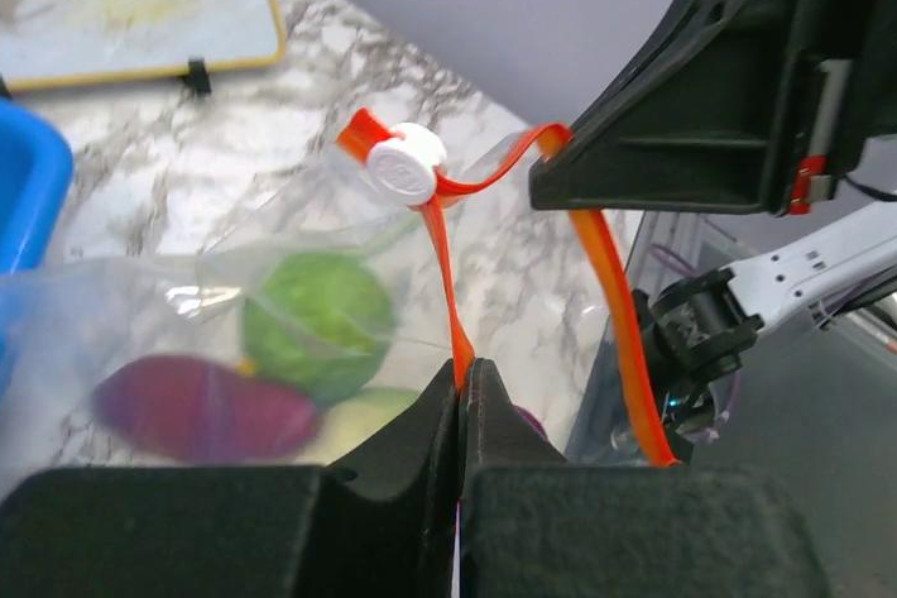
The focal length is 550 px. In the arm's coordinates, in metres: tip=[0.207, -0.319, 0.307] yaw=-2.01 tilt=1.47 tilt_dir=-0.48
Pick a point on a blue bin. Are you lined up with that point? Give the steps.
Blue bin: at (9, 149)
Where the gripper would land if it went straight down: (304, 546)
Error right in the image ≈ -0.214 m
Error up in the image ≈ 0.180 m
Image right, in the arm's axes = (cos(yaw), sin(yaw)) = (cos(-2.01), sin(-2.01)) = (-0.425, -0.905)
Image up, in the arm's axes = (-sin(yaw), cos(yaw)) = (0.905, -0.425)
Move = error right * image right + error up * image up = -0.214 * (-0.425, -0.905) + 0.180 * (0.905, -0.425) = (0.254, 0.117) m
Goal = tip + move = (0.207, -0.319) + (0.254, 0.117) = (0.461, -0.202) m
Length of the move = sqrt(0.254^2 + 0.117^2) = 0.280 m
Lined up (within 0.02 m)? 0.280 >= 0.02, so no
